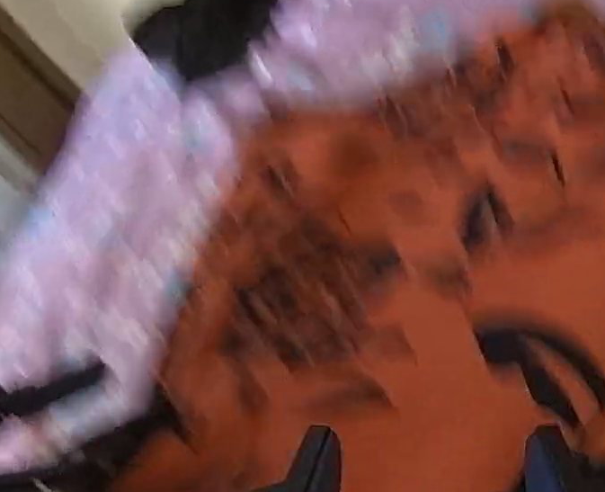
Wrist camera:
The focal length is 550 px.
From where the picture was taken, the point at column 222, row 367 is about 8.4 inches away.
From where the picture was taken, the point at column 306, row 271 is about 8.9 inches away.
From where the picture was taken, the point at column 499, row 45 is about 9.6 inches away.
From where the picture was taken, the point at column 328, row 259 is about 9.0 inches away.
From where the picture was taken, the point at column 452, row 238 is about 7.6 inches away.
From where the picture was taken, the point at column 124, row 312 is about 16.1 inches away.
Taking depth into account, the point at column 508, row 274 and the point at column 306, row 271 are 3.5 inches apart.
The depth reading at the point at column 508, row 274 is 6.4 inches.
